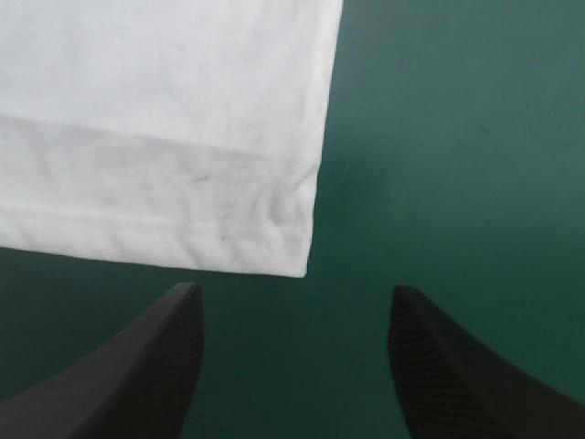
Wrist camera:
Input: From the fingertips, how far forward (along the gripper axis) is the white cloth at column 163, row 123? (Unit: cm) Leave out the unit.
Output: 7.4
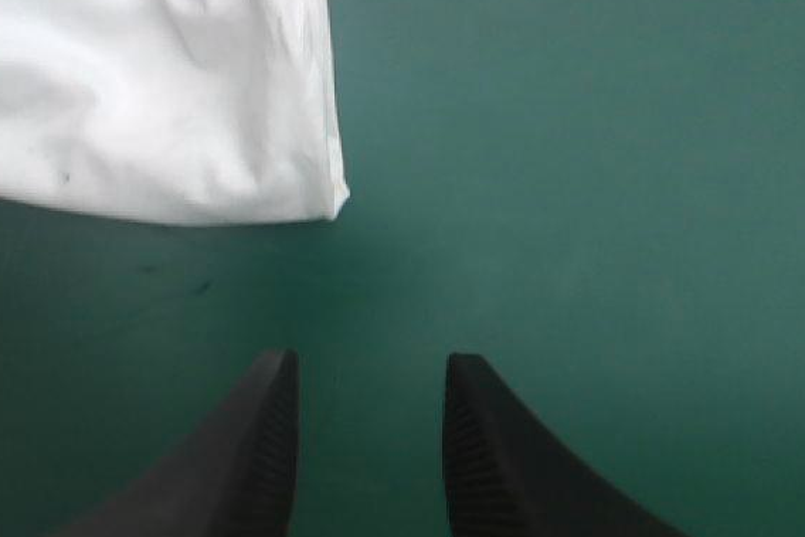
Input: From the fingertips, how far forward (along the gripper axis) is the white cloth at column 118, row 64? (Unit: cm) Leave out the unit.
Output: 12.7
